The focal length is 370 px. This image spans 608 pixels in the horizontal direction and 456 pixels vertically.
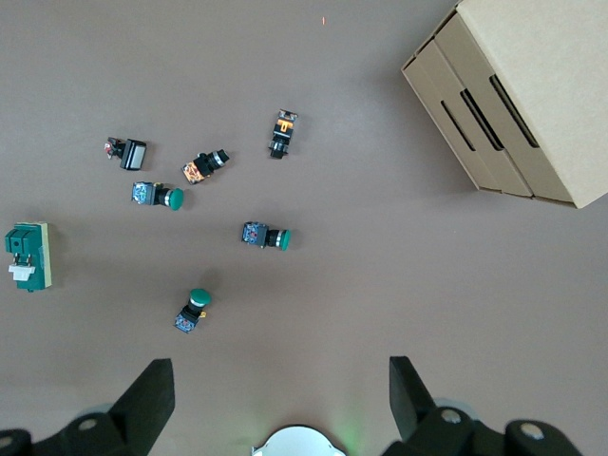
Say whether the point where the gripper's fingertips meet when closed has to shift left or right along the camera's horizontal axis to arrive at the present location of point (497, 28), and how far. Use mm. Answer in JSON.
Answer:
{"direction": "right", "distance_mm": 194}

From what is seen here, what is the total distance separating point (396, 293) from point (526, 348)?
268mm

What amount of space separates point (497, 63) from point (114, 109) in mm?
578

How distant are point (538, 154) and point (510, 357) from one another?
0.457 meters

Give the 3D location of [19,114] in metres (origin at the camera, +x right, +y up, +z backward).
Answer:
(-0.493, 0.198, -0.626)

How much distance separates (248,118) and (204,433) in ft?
2.033

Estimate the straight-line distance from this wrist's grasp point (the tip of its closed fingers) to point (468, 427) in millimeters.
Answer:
85

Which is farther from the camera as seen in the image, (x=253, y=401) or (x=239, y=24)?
(x=253, y=401)

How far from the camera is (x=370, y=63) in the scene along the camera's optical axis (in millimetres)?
593

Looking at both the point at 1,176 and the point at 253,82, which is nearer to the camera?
the point at 253,82

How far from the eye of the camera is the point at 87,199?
65.1cm

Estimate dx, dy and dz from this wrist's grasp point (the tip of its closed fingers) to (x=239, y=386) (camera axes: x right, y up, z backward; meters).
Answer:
(-0.118, -0.245, -0.548)

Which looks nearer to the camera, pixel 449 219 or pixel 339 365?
pixel 449 219

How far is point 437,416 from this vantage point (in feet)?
0.344

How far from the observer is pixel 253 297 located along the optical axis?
2.218ft

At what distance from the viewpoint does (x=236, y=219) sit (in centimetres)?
64.9

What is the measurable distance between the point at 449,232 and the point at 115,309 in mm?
630

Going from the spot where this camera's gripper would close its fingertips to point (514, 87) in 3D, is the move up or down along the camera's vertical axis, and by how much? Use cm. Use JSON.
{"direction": "up", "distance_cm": 20.0}

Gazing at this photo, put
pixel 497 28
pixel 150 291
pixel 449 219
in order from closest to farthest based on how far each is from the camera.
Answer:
pixel 497 28 → pixel 449 219 → pixel 150 291

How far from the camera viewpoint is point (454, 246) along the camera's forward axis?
25.40 inches

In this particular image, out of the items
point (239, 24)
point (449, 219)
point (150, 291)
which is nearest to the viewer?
point (239, 24)

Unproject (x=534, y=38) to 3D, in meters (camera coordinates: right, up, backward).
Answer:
(0.219, 0.184, -0.350)

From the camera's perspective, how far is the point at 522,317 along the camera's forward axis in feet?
2.183

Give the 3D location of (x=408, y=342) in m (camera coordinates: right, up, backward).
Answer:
(0.189, -0.210, -0.683)

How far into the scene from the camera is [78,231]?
66.2 cm

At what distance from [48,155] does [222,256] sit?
35.0 cm

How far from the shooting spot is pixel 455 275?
655mm
